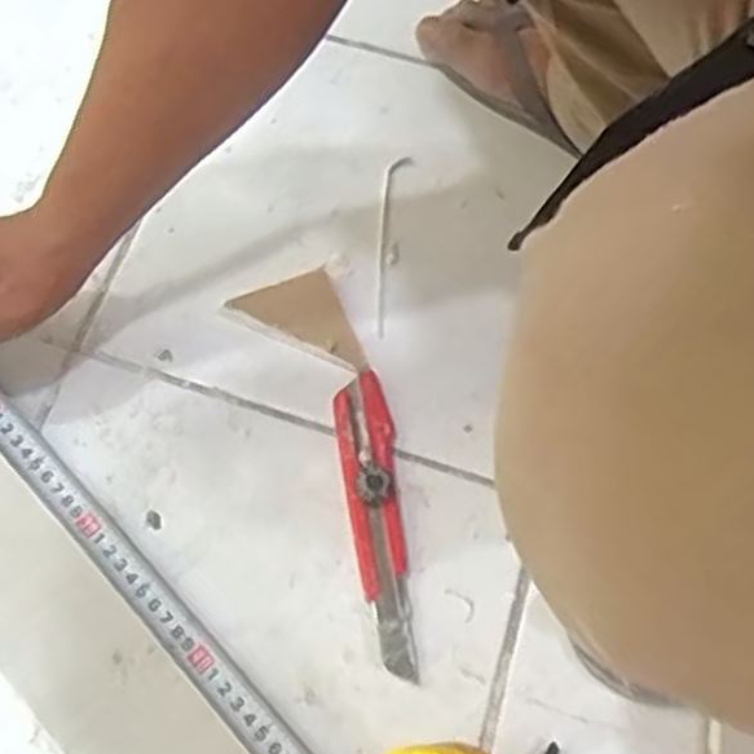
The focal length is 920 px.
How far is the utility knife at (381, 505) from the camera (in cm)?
52.5
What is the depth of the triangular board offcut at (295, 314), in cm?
57.3
